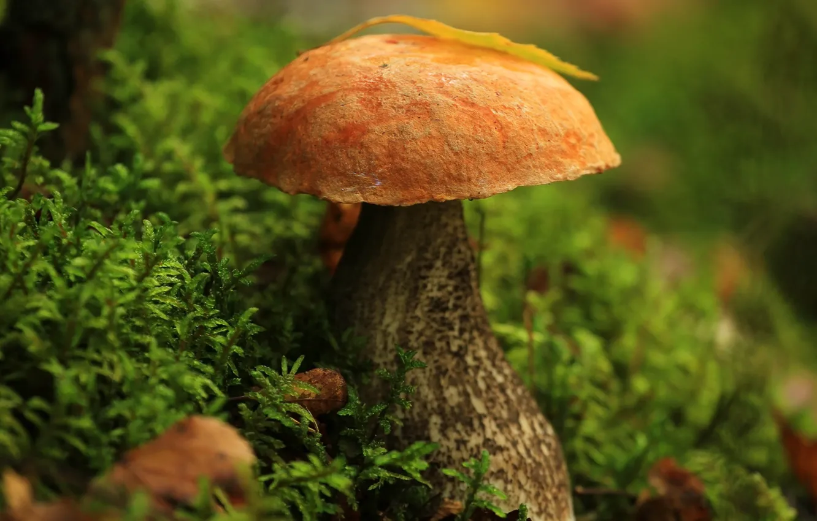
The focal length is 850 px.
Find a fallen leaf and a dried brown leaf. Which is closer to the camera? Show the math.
Fallen leaf: pixel (476, 41), depth ≈ 17.3 cm
Dried brown leaf: pixel (337, 232), depth ≈ 21.6 cm
Depths: 17.3 < 21.6
Closer: fallen leaf
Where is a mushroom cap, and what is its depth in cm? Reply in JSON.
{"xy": [416, 122], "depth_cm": 14.9}
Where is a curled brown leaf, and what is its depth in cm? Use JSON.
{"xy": [324, 393], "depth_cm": 16.2}
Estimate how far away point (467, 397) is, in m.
0.177
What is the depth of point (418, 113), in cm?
14.9
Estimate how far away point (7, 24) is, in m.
0.202
